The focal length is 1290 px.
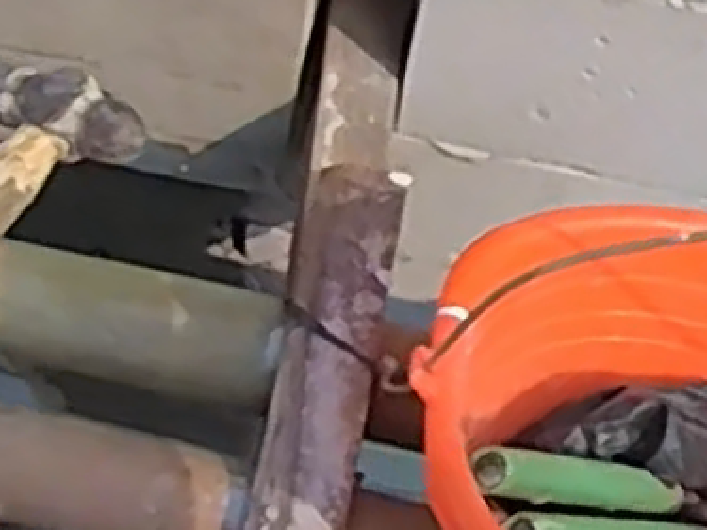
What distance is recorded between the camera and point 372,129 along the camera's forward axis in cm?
78.9

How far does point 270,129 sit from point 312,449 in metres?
0.33

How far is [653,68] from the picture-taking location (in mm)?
735

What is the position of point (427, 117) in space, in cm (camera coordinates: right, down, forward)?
(4.9, -9.9, 86.9)

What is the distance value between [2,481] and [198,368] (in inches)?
4.46

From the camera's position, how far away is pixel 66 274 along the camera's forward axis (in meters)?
0.67

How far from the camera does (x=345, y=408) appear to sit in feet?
2.04

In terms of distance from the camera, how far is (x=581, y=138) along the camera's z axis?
0.84 metres

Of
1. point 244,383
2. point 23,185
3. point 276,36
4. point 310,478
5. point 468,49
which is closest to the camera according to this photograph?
point 23,185

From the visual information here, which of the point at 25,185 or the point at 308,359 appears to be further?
the point at 308,359

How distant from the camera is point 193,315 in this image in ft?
2.18

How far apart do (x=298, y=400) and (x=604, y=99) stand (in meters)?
0.29

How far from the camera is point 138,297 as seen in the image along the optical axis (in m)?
0.67

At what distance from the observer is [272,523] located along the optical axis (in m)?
0.60

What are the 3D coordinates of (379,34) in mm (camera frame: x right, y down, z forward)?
(17, -152, 852)

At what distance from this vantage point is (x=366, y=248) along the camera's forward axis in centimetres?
65.8

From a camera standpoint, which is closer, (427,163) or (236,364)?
(236,364)

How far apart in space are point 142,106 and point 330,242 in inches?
9.68

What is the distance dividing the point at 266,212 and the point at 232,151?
18.8 centimetres

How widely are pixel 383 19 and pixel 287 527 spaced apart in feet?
1.24

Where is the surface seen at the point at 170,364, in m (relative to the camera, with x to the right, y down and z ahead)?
(-0.096, 0.052, 0.673)

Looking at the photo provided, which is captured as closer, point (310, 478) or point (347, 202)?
point (310, 478)

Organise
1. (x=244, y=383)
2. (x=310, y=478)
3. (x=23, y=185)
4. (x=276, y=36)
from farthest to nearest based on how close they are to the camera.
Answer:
(x=276, y=36) → (x=244, y=383) → (x=310, y=478) → (x=23, y=185)
